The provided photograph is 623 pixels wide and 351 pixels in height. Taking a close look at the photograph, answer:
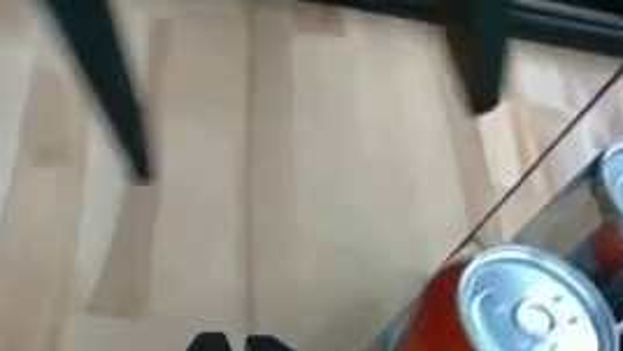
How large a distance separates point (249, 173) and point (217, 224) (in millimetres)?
46

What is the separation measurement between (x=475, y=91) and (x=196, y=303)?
0.280m

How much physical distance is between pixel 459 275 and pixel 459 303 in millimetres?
11

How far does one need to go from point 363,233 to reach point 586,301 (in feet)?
0.699

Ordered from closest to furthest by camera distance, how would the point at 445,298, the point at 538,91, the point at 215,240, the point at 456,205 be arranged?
1. the point at 445,298
2. the point at 215,240
3. the point at 456,205
4. the point at 538,91

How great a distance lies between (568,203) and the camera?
0.301m

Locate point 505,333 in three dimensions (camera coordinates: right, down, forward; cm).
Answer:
(6.0, 5.0, 24.6)

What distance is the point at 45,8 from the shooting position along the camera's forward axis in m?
0.139

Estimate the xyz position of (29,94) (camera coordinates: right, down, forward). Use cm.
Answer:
(-17.5, -5.1, 45.4)

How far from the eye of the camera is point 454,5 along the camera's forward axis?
0.159m

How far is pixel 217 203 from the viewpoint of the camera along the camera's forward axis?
44.8 cm

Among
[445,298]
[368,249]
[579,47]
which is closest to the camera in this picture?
[445,298]

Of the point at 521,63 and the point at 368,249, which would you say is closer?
the point at 368,249

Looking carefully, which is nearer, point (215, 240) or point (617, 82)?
point (215, 240)

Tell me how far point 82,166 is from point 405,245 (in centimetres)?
20.1

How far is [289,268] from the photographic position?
0.436 m

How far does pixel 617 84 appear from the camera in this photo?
0.640 m

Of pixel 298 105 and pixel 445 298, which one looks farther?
pixel 298 105

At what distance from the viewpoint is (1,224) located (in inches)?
15.43

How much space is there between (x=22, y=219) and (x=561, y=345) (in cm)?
28.1

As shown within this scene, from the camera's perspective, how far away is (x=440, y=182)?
51.5 centimetres

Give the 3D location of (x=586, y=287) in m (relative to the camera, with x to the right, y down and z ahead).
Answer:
(0.090, 0.038, 0.268)

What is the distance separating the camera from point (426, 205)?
49.9cm
